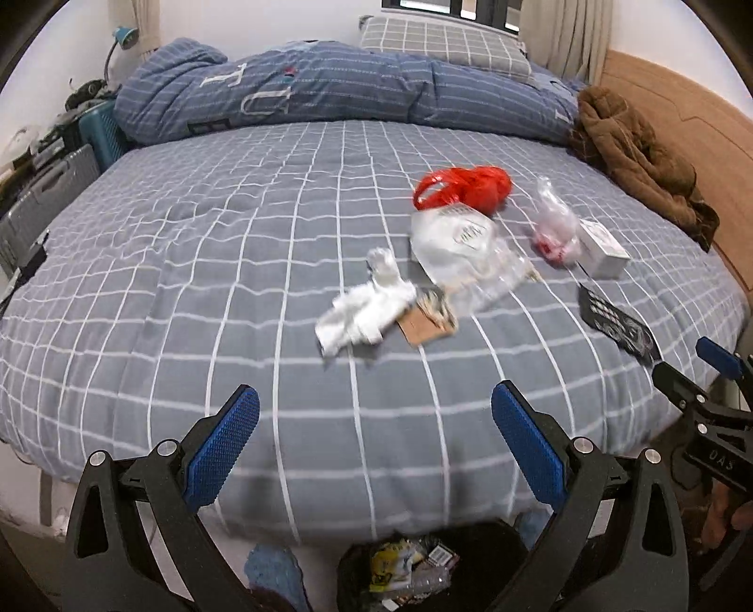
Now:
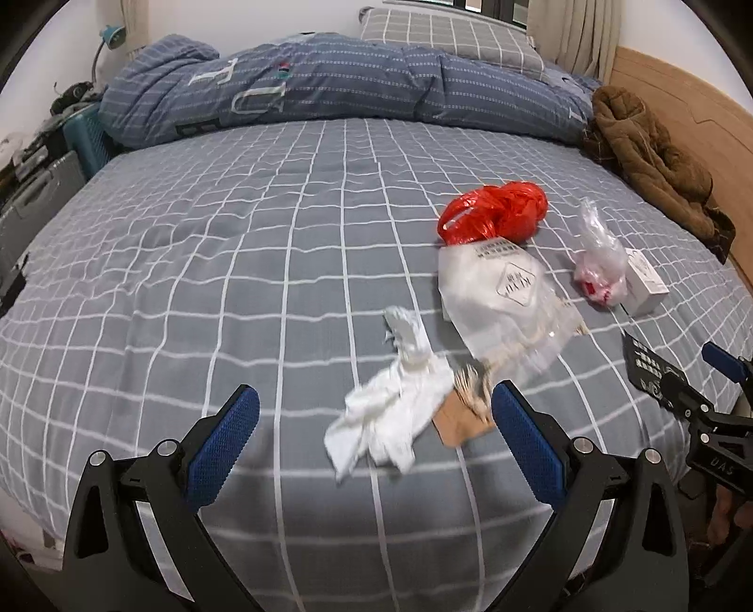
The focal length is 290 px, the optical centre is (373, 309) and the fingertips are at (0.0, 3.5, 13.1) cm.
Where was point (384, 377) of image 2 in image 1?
[363, 290]
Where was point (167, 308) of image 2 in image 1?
[195, 257]
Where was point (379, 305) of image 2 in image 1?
[364, 253]
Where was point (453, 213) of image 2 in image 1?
[424, 187]
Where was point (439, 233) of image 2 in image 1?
[414, 205]
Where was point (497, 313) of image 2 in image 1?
[454, 255]
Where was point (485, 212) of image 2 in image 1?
[452, 187]
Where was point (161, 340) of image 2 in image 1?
[189, 278]
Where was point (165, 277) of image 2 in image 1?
[192, 237]
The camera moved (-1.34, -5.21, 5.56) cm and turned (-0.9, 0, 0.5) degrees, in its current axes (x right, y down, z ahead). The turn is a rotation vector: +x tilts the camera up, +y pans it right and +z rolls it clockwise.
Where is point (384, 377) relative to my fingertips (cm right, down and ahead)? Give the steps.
Same point in image 1: (363, 290)
Lens distortion: small
Without the rotation = (363, 290) rotated by (0.9, 0, -0.5) degrees = (363, 286)
Parallax in y = 286 - 377 = -91 px
Pixels from centre = 286 - 309 = -23 px
Depth = (focal length * move down - pixels from centre * move ahead) / parallax = (290 * (-5.21) - (-23) * 5.56) / (-91) = (-1510.9 - (-127.88)) / (-91) = -1383.02 / (-91) = 15.2 cm
Right of the camera = (x - centre x) * depth / focal length = (384 - 373) * 15.2 / 290 = 0.6 cm
Down from the camera = (y - centre y) * depth / focal length = (377 - 309) * 15.2 / 290 = 3.6 cm
Offset = (right, down, depth) - fingertips = (0.6, 3.6, 15.2) - (0.0, 3.5, 13.1) = (0.6, 0.1, 2.1) cm
If I closed now, would that point be between the fingertips? no
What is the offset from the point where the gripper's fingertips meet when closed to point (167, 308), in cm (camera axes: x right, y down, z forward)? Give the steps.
Same point in image 1: (195, 257)
Lens distortion: too large to triangulate
Estimated depth ~ 18.8 cm
Right of the camera ~ -16.4 cm
Down from the camera ~ -0.1 cm
Offset = (right, down, depth) - fingertips = (-16.4, -0.1, 18.8) - (0.0, 3.5, 13.1) = (-16.4, -3.6, 5.7) cm
If I closed now, would that point be between the fingertips? no
